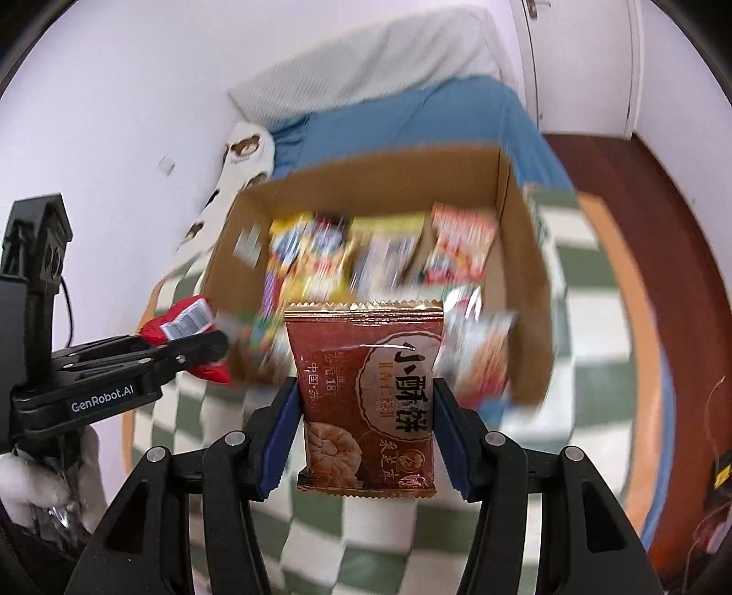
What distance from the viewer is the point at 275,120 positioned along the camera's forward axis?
139.0cm

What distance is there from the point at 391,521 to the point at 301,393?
21.3 centimetres

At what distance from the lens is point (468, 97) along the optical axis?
3.082 ft

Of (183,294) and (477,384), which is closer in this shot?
(477,384)

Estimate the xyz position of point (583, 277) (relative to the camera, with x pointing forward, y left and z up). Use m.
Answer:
(0.246, -0.243, 0.037)

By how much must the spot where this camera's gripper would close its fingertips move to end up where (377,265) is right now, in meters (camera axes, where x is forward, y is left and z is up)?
(0.153, -0.010, 0.081)

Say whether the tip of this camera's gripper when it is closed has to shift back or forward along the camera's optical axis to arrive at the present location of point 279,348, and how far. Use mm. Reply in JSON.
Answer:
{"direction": "forward", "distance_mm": 137}

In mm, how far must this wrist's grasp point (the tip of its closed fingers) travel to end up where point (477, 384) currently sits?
120

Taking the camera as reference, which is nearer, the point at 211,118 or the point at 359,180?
the point at 359,180

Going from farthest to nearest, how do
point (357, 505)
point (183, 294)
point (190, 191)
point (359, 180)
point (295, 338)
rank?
1. point (190, 191)
2. point (183, 294)
3. point (359, 180)
4. point (357, 505)
5. point (295, 338)

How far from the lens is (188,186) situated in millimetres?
1069

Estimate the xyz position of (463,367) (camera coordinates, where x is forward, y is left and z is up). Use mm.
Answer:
(213, -77, -45)

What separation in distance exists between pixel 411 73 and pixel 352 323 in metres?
1.587

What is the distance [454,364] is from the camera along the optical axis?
0.216 meters

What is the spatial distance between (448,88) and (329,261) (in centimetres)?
135.0

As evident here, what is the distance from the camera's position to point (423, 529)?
21.0 cm

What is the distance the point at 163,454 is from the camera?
62 mm

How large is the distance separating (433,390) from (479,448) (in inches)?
1.39

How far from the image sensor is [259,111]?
1.334 meters

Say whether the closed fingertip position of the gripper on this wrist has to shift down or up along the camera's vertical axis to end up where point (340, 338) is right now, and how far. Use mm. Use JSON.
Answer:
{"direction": "up", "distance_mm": 26}

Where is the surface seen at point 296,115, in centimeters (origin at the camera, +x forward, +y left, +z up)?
(136.4, 41.9, 116.5)

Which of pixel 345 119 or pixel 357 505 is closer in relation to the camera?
pixel 357 505

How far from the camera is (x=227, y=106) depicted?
1.217m

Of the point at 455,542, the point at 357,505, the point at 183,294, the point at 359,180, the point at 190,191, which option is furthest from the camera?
the point at 190,191

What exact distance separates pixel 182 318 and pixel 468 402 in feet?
0.677

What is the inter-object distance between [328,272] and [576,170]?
5.483 ft

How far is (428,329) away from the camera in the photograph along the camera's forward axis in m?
0.105
